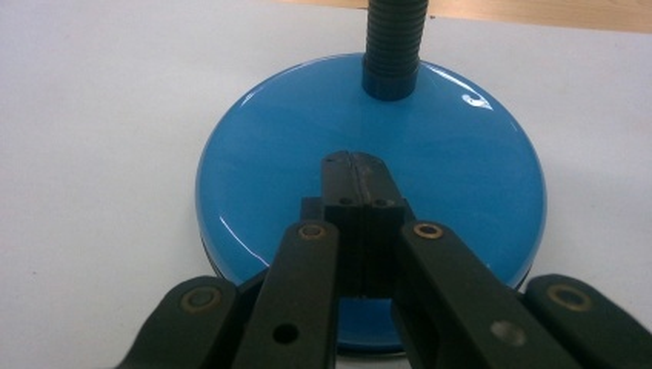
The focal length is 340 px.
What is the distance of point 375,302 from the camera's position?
0.105 metres

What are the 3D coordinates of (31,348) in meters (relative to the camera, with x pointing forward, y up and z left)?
(0.118, -0.058, 0.105)

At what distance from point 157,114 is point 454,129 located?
0.153m

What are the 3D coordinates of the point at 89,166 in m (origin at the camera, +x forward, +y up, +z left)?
(0.164, 0.009, 0.116)

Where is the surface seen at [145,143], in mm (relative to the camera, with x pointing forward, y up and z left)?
(171, 21, 93)

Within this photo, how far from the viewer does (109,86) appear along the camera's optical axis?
0.650 ft

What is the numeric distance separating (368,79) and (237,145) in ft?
0.209

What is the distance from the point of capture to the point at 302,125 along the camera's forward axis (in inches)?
5.53

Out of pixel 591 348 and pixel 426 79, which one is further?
pixel 426 79

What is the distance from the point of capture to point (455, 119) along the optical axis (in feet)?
0.462

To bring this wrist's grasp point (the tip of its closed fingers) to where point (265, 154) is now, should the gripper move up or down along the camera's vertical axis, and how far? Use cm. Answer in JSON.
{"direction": "up", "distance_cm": 1.8}

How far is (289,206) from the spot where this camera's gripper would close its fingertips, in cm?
2.3

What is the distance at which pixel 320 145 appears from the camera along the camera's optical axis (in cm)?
13.5

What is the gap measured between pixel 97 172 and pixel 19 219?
0.118ft

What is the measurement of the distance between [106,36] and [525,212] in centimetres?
27.4

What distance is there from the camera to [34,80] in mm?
206

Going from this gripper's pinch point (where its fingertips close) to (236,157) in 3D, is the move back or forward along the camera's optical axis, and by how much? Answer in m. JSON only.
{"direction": "forward", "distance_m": 0.020}

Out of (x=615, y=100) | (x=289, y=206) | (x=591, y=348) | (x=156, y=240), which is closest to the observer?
(x=591, y=348)

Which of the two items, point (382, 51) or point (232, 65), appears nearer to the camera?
point (382, 51)

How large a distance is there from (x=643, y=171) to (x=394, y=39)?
5.13 inches

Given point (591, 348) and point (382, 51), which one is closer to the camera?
point (591, 348)

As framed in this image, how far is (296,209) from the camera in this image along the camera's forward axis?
0.119 meters

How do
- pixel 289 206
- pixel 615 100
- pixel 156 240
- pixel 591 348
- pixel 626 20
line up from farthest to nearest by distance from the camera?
pixel 626 20 → pixel 615 100 → pixel 156 240 → pixel 289 206 → pixel 591 348

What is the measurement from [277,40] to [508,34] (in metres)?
0.149

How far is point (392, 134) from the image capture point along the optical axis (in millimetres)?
137

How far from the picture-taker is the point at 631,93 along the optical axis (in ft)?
0.593

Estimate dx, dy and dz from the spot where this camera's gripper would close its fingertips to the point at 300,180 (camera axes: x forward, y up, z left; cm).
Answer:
(1.3, 0.8, 1.8)
